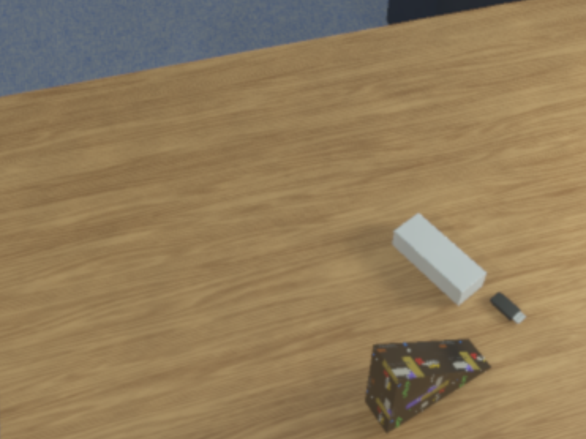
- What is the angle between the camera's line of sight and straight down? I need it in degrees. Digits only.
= 35
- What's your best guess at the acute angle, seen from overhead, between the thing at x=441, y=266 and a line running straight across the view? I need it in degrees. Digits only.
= 51
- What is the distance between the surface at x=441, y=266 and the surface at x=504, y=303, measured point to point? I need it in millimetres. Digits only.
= 88
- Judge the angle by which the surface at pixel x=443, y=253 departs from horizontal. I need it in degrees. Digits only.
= 0
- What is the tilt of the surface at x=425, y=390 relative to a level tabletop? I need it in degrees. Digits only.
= 90
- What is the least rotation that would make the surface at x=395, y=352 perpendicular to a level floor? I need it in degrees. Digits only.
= 47
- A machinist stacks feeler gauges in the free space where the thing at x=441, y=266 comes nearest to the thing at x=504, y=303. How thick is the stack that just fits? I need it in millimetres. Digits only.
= 20
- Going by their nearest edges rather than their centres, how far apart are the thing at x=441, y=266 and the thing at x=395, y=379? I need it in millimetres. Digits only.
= 44
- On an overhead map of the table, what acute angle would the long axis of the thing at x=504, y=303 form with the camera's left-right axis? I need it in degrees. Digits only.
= 51
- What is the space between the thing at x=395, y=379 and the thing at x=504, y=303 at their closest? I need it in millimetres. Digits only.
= 54
